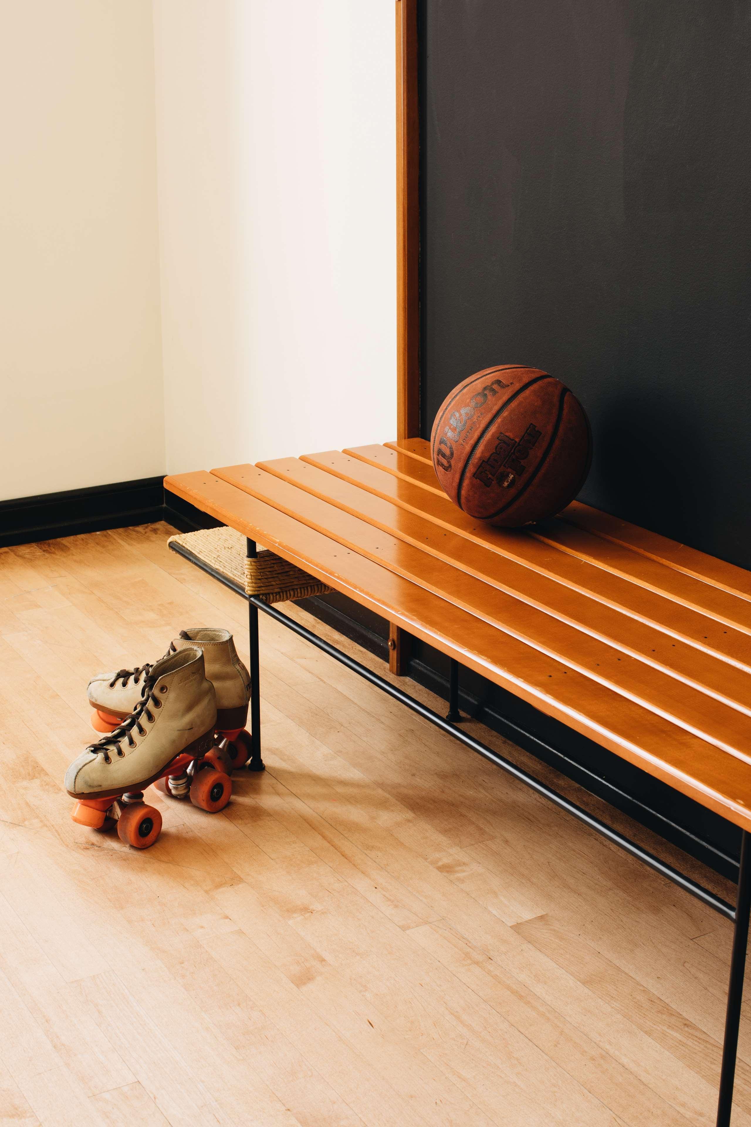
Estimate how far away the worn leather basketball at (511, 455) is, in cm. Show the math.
Opposite edges: (511, 364), (511, 527)
Actual span ≈ 25.4 cm
Span in pixels = 527 − 364 = 163 px
Focal length ≈ 1150 px
Depth = focal length × actual span / span in pixels = 1150 × 25.4 / 163 = 179.2 cm
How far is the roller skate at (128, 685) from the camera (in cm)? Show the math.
Opposite edges: (87, 693), (252, 693)
Actual span ≈ 32.2 cm
Span in pixels = 252 − 87 = 165 px
Depth = focal length × actual span / span in pixels = 1150 × 32.2 / 165 = 224.4 cm
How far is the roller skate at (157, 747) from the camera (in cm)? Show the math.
Opposite edges: (146, 665), (144, 848)
Actual span ≈ 32.1 cm
Span in pixels = √((146 − 144)² + (848 − 665)²) = 183 px
Depth = focal length × actual span / span in pixels = 1150 × 32.1 / 183 = 201.7 cm
